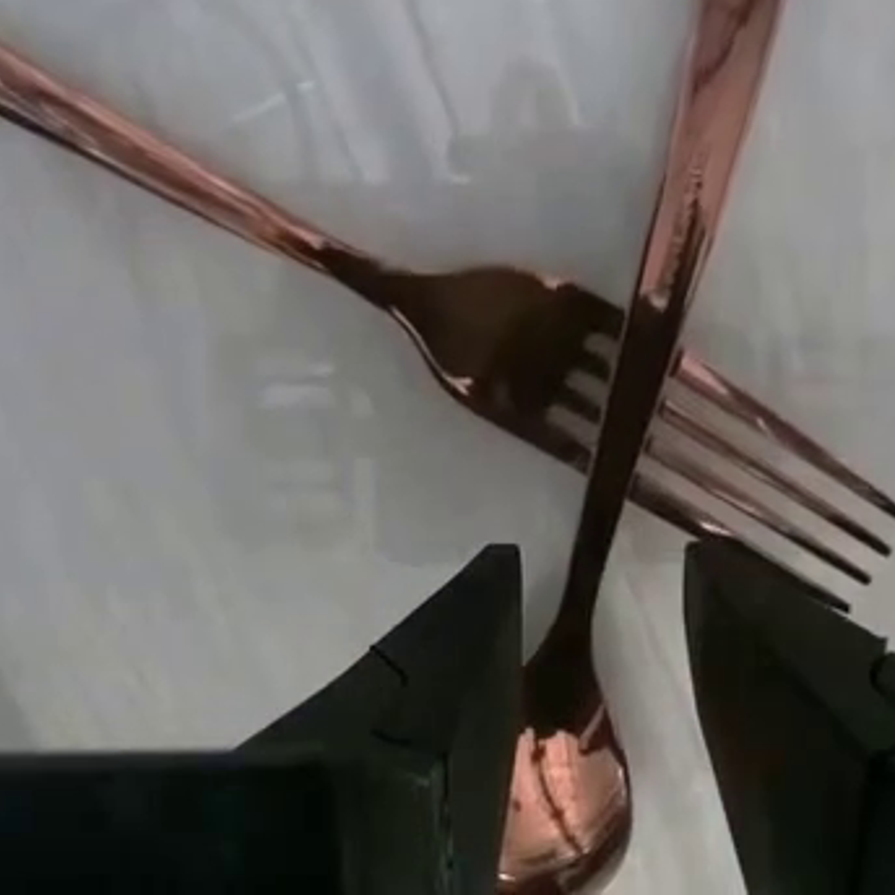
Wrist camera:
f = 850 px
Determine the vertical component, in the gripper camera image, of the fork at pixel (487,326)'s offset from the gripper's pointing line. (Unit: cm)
Target offset 2.9 cm up.
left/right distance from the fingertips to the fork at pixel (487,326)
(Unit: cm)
Around 1.8 cm to the left.
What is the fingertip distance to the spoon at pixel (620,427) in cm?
2.3 cm.
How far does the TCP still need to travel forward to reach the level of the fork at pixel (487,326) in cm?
1.9 cm.
